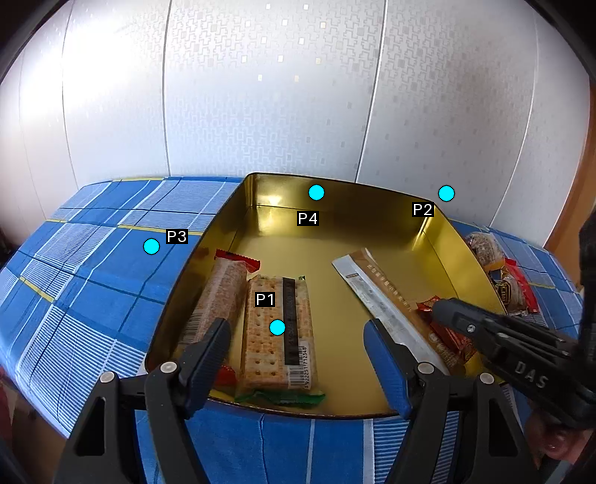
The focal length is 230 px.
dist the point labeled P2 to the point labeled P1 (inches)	18
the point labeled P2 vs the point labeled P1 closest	point labeled P1
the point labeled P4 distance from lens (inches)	12
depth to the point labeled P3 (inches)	9
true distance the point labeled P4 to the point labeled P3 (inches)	9
